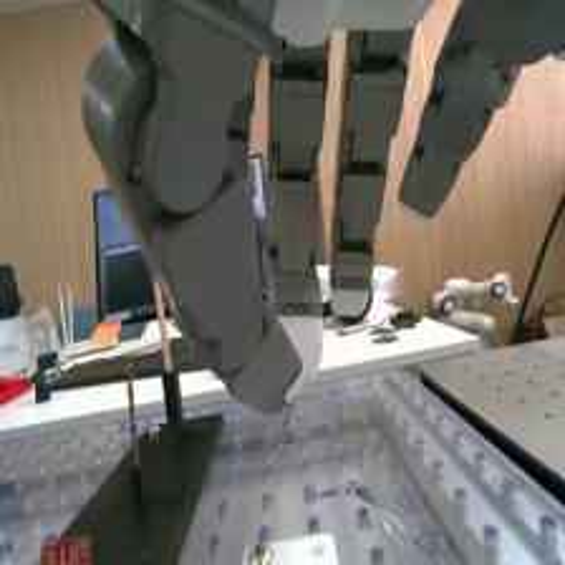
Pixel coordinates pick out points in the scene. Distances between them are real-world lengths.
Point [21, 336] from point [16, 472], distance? ~0.91 meters
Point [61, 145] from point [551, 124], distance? ~3.88 meters
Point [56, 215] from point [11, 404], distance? ~2.35 meters
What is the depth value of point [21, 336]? ~1.00 meters
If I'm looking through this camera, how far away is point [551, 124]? ~2.73 meters
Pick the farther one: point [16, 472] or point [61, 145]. point [61, 145]
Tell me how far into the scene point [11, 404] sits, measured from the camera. ~0.77 meters
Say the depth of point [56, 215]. ~2.70 meters
